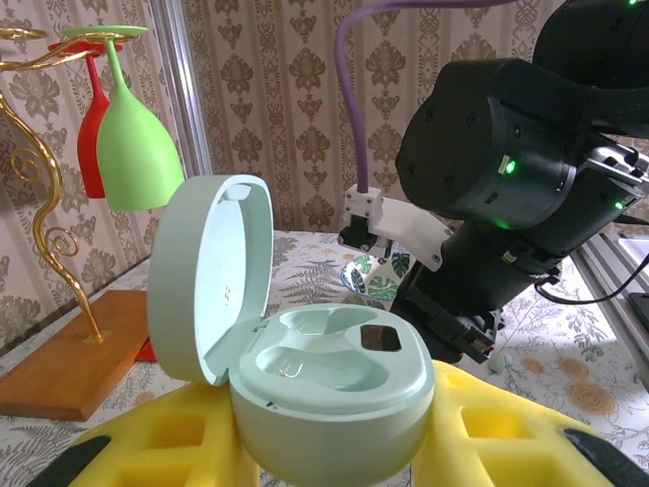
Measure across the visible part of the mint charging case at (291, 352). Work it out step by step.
Physical span ≈ 6.3 cm
Edge pixels: (160, 224), (405, 464)
Span in pixels = √((405 - 160)² + (464 - 224)²) = 343 px
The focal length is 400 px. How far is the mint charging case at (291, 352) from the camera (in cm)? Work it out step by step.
Distance from the camera = focal length · physical span / span in pixels = 400 · 6.3 / 343 = 7.3 cm
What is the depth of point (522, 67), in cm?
15.9
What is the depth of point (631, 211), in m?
0.648
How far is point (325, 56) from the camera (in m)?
0.689
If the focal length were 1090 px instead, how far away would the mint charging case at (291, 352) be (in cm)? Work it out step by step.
Distance from the camera = focal length · physical span / span in pixels = 1090 · 6.3 / 343 = 20.0 cm
